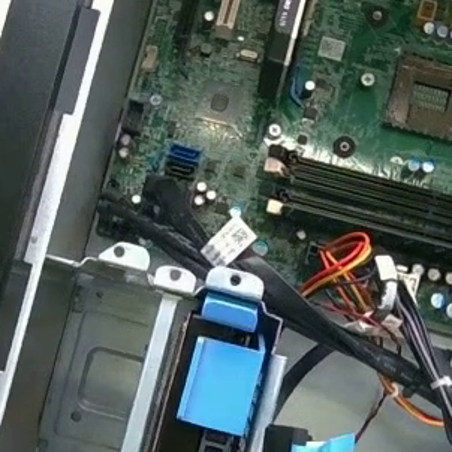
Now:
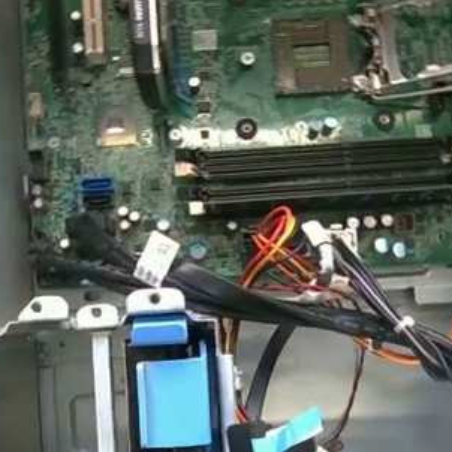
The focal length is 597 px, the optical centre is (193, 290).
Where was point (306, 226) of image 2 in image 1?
[379, 259]
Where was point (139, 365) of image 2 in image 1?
[200, 339]
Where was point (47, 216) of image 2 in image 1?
[126, 167]
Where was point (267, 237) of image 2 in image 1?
[336, 257]
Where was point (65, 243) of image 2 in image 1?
[136, 199]
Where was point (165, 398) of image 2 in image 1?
[213, 378]
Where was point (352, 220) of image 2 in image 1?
[418, 267]
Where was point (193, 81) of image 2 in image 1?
[309, 85]
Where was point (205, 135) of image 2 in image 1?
[302, 140]
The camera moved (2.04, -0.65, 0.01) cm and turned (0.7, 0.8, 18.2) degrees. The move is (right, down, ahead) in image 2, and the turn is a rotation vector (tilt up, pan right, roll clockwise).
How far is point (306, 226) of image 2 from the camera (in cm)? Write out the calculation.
In image 1: (379, 259)
Lens distortion: small
With the camera's turn undone = (379, 259) rotated by (-0.7, -0.8, -18.2) degrees = (352, 211)
Shift in x = 352 - 306 = 46 px
Pixels from centre = 352 - 193 = 159 px
Depth = (focal length × move right - pixels from centre × move ahead) / shift = (597 × 2.04 - 159 × 0.01) / 46 = (1217.88 - 1.59) / 46 = 1216.29 / 46 = 26.4 cm
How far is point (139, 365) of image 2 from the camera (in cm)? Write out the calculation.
In image 1: (200, 339)
Lens distortion: small
With the camera's turn undone = (200, 339) rotated by (-0.7, -0.8, -18.2) degrees = (208, 343)
Shift in x = 208 - 139 = 69 px
Pixels from centre = 208 - 193 = 15 px
Depth = (focal length × move right - pixels from centre × move ahead) / shift = (597 × 2.04 - 15 × 0.01) / 69 = (1217.88 - 0.15) / 69 = 1217.73 / 69 = 17.6 cm
